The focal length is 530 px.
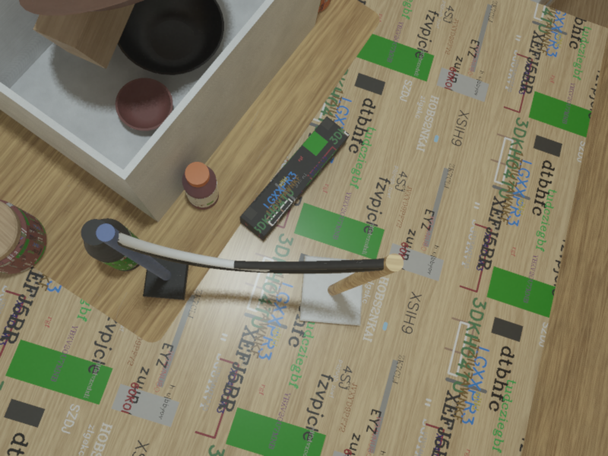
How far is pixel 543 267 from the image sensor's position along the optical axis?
0.812 metres

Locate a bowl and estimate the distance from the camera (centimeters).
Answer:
(172, 35), 80.8 centimeters

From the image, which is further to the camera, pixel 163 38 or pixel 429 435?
pixel 163 38

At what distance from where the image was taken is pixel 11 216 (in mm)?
646

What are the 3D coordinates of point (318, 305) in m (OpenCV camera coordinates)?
(0.021, 0.111, 0.747)

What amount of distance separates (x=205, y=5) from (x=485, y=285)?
1.966ft

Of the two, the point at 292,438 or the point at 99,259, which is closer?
the point at 99,259

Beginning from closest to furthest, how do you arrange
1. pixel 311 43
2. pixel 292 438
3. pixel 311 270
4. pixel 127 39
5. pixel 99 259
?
1. pixel 311 270
2. pixel 99 259
3. pixel 292 438
4. pixel 127 39
5. pixel 311 43

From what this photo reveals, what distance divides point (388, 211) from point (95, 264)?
433 mm

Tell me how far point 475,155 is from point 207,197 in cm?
42.9

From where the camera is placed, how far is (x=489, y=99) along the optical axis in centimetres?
85.7

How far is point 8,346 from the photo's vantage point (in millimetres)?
706

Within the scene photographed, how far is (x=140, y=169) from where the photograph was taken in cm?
56.4

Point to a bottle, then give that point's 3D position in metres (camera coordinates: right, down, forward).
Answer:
(201, 185), at (-0.132, -0.054, 0.673)

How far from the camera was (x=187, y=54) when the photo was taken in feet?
2.642

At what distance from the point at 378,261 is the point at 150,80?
0.489m

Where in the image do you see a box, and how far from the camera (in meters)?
(294,178), 0.752 meters

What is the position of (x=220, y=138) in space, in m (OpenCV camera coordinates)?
(-0.122, -0.131, 0.773)

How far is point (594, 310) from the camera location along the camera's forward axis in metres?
0.699

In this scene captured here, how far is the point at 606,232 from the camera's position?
72.9cm
